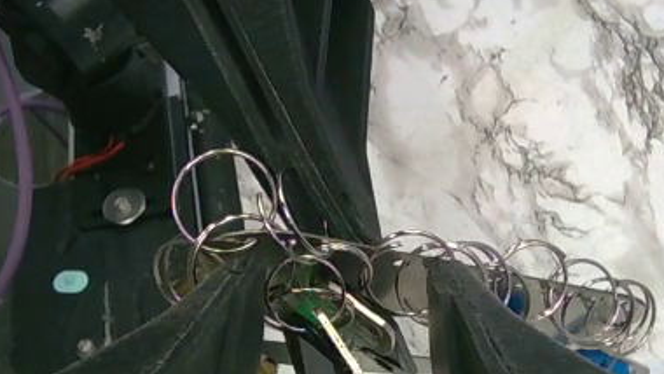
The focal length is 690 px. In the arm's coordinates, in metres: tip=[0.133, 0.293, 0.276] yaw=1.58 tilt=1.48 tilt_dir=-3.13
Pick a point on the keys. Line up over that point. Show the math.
Keys: at (338, 345)
Where the gripper would land: (353, 300)
Offset right in the picture ≈ -0.004 m
Offset up in the picture ≈ -0.009 m
Picture right, in the arm's axes = (cos(yaw), sin(yaw)) = (cos(1.58), sin(1.58)) = (-0.009, 1.000)
Picture up, in the arm's axes = (-sin(yaw), cos(yaw)) = (-1.000, -0.009)
Move = offset right · picture right + offset up · picture up = -0.004 · (-0.009, 1.000) + (-0.009) · (-1.000, -0.009) = (0.009, -0.004) m
New position = tip + move = (0.133, 0.293) + (0.009, -0.004) = (0.142, 0.289) m
Length of the move = √(0.009² + (-0.004)²) = 0.010 m
Already lined up (within 0.02 m)? 0.010 < 0.02, so yes
